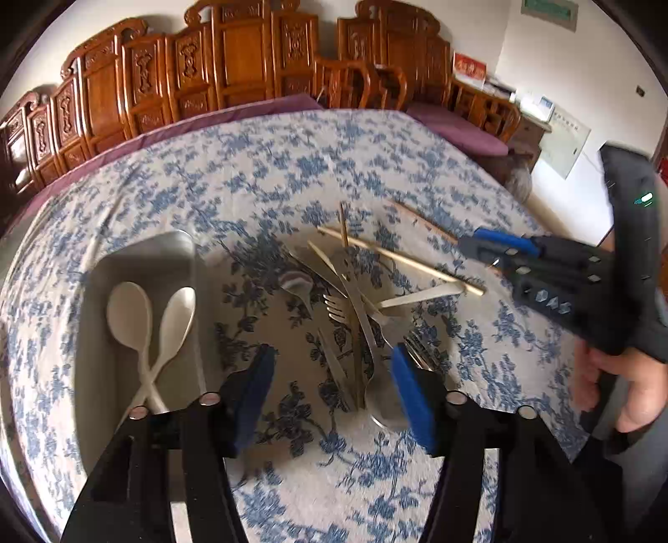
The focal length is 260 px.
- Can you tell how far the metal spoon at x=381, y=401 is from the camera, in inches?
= 7.0
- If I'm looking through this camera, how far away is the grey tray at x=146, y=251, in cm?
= 19.1
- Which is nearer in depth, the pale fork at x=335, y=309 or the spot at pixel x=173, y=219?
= pale fork at x=335, y=309
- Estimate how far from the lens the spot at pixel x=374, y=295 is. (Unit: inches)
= 9.2
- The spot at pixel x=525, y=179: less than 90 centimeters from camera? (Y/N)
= N
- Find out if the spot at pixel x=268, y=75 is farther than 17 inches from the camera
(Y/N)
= Y
